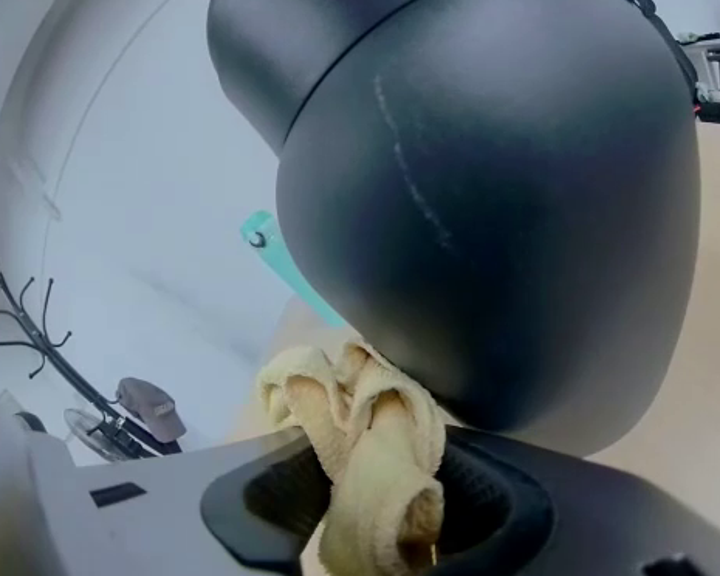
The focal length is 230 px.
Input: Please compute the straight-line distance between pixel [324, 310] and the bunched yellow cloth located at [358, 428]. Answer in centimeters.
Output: Around 35.2 centimetres.
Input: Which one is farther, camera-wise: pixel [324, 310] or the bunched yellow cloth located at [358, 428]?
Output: Pixel [324, 310].
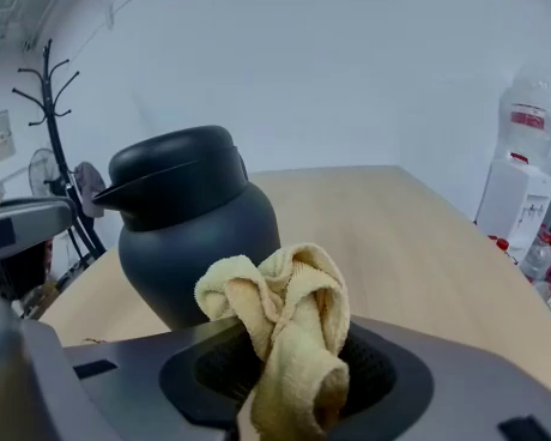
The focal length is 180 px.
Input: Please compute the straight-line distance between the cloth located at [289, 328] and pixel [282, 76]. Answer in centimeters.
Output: Around 102.4 centimetres.
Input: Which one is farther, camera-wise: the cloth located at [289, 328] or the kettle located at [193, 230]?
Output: The kettle.
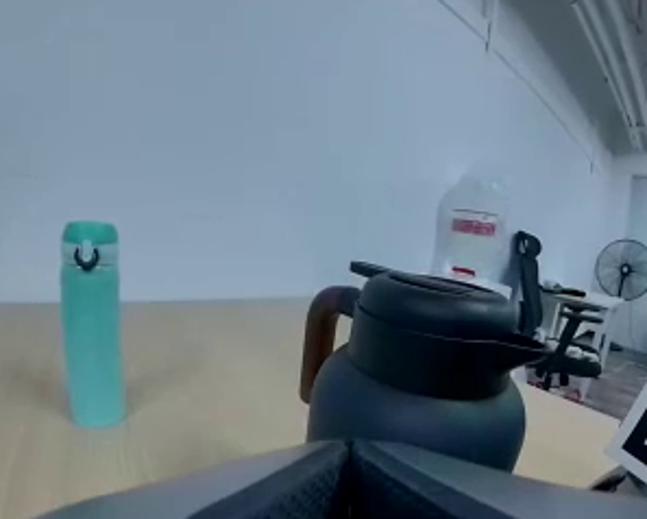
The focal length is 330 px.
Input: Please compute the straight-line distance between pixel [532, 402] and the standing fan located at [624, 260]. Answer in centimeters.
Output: Around 481.8 centimetres.
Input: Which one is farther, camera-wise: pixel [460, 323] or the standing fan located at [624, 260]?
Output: The standing fan located at [624, 260].
